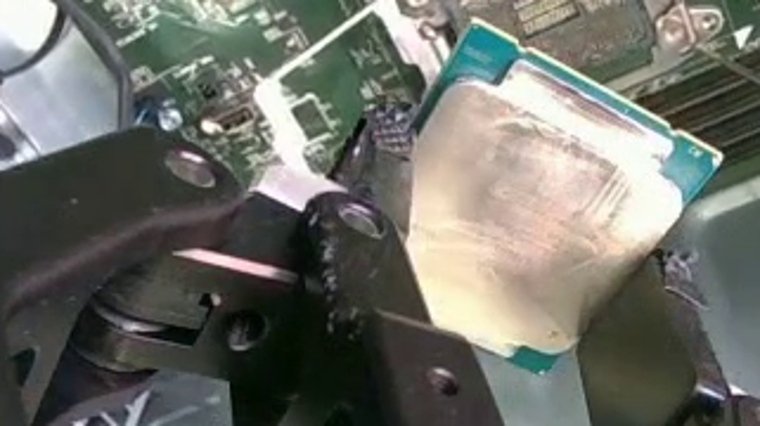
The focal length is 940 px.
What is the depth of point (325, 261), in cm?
10.4
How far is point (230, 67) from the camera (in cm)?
32.0
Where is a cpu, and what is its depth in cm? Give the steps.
Position in the image: (540, 211)
Edges: (412, 145), (632, 266)
Span in pixels = √((632 - 412)² + (266 - 145)²) = 251 px
Real span ≈ 4.1 cm
Distance from the camera = focal length × real span / span in pixels = 940 × 4.1 / 251 = 15.4 cm
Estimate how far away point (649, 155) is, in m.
0.142
